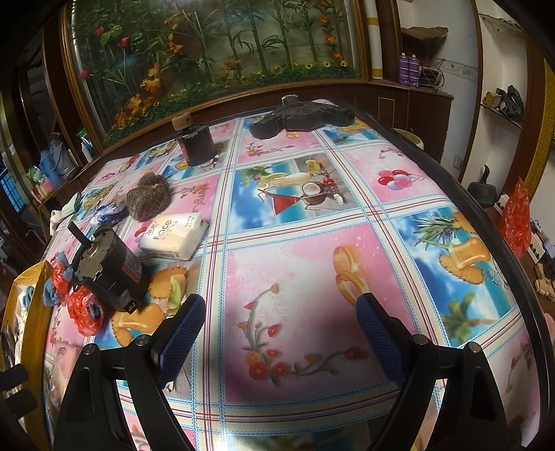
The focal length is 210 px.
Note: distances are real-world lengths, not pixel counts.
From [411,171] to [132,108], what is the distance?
4.766 feet

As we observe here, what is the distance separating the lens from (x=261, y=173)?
0.265 metres

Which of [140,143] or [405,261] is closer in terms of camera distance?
[405,261]

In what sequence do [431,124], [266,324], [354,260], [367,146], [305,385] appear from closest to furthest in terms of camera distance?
[305,385]
[266,324]
[354,260]
[367,146]
[431,124]

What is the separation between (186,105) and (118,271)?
49.40 inches

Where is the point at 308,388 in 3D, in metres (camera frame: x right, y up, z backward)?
(0.016, -0.087, -0.101)

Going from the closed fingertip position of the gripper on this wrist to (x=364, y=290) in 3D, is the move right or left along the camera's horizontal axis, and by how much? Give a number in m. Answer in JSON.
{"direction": "right", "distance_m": 0.057}

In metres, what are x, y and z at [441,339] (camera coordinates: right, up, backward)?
(0.106, -0.066, -0.099)

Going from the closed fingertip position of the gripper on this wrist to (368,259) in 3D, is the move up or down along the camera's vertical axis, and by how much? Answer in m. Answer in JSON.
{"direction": "up", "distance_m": 0.020}

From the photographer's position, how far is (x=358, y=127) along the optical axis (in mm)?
330

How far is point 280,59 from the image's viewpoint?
905 millimetres

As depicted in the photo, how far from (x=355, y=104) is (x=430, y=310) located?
129.1cm

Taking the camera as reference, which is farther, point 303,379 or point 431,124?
point 431,124

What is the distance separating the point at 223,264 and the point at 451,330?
0.605ft

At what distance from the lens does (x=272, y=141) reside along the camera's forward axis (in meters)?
0.337

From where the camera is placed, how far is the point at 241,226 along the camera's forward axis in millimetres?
203

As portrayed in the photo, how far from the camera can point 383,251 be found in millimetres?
155

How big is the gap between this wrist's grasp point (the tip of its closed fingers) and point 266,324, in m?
0.024

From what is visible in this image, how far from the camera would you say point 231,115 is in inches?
20.82

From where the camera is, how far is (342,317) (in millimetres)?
128

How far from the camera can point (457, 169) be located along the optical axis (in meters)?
1.034

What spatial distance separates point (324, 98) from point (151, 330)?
127.2 centimetres

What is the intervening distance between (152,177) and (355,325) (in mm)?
282

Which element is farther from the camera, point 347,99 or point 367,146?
point 347,99

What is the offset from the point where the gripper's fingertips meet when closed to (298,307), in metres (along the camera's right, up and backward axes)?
(0.011, -0.010, -0.010)

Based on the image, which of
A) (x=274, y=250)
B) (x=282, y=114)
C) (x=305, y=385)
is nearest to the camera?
(x=305, y=385)

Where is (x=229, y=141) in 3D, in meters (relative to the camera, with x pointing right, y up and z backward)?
(-0.099, 0.187, -0.375)
